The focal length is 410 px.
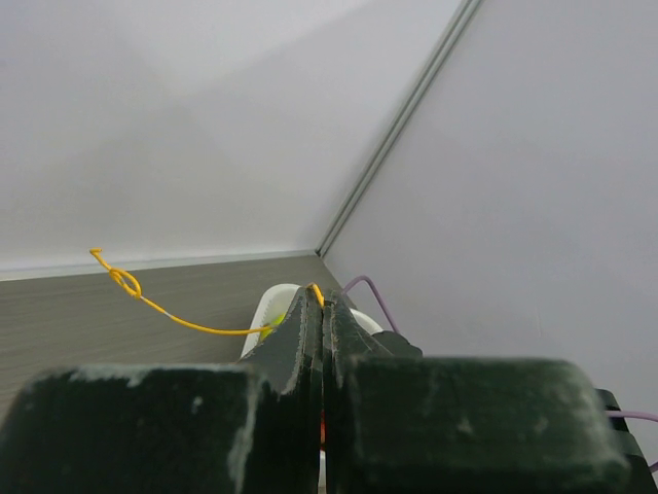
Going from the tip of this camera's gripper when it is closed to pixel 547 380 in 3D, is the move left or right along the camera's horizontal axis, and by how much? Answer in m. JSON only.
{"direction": "right", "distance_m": 0.022}

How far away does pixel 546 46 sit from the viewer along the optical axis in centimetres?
79.5

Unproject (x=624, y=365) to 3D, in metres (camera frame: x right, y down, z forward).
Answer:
(0.529, 0.209, 0.717)

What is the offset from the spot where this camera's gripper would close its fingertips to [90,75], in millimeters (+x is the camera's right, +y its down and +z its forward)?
(-350, -275, 441)

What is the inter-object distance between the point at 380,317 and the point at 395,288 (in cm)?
9.4

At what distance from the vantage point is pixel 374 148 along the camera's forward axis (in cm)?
108.7

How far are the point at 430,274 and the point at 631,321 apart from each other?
1.375ft

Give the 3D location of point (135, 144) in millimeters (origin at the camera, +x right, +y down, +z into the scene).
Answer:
(-342, -183, 704)

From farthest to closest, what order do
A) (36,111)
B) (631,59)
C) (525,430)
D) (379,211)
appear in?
(379,211)
(631,59)
(36,111)
(525,430)

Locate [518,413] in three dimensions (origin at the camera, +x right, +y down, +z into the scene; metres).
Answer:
(0.015, 0.013, 0.032)

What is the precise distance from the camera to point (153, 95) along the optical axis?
66.2cm

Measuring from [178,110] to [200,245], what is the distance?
359mm

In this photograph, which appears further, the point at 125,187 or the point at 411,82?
the point at 411,82

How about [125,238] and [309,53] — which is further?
[125,238]

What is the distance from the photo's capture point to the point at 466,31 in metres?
0.917

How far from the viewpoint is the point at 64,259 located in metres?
0.784

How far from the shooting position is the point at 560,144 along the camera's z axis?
0.781 m

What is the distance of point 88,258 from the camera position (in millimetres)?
815

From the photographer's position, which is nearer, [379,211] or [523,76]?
[523,76]

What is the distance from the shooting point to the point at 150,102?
66.8 centimetres

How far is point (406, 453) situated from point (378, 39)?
0.938m

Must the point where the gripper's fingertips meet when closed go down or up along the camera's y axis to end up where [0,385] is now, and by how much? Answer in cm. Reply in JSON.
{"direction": "down", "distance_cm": 18.4}

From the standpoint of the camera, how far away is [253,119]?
0.809m

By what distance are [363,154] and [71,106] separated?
67.8cm

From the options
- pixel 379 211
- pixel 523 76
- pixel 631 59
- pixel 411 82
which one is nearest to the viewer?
pixel 631 59

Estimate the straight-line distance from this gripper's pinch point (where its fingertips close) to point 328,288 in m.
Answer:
0.996

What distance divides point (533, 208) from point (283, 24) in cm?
60.0
